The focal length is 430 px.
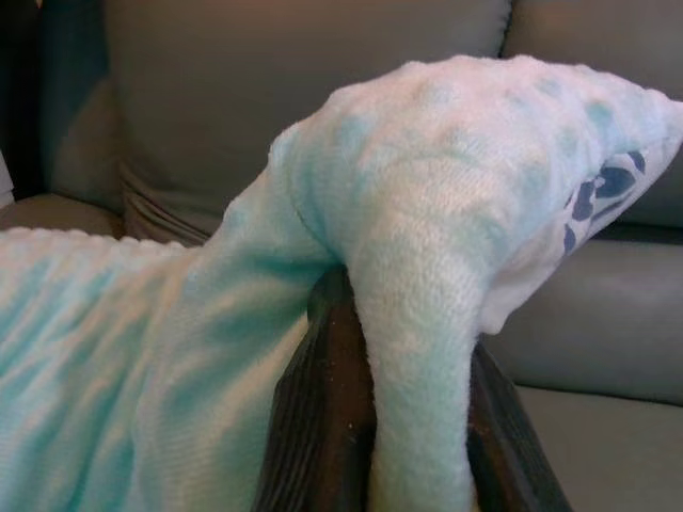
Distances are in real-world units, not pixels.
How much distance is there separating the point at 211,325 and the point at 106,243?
0.397 feet

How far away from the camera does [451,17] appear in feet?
1.66

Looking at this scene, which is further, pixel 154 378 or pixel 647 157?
pixel 647 157

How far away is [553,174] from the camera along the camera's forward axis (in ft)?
0.28

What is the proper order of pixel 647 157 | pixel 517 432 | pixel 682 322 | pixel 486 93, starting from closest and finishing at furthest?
pixel 517 432 < pixel 486 93 < pixel 647 157 < pixel 682 322

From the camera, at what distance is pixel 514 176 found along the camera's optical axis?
0.08 m

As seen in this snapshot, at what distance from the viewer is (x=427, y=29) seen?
50.4 centimetres

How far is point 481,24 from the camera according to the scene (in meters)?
0.51

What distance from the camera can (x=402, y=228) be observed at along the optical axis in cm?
6.5

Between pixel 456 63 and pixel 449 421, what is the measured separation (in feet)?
0.31

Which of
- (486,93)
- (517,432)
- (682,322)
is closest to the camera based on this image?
(517,432)

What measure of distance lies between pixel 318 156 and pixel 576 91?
0.232 ft

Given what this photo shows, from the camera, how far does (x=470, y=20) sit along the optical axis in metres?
0.51

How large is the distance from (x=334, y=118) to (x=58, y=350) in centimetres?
11.1

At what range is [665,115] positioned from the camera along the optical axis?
0.13m

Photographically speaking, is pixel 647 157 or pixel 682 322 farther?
pixel 682 322

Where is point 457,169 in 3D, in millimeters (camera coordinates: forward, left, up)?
(72, -19, 14)

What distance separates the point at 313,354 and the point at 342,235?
0.092 feet

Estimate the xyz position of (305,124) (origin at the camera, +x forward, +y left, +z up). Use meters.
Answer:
(0.112, 0.009, 0.033)

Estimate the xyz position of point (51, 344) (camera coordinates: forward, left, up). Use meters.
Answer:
(0.137, 0.091, -0.029)

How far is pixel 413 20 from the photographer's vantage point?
50.1 centimetres

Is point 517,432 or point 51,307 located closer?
point 517,432
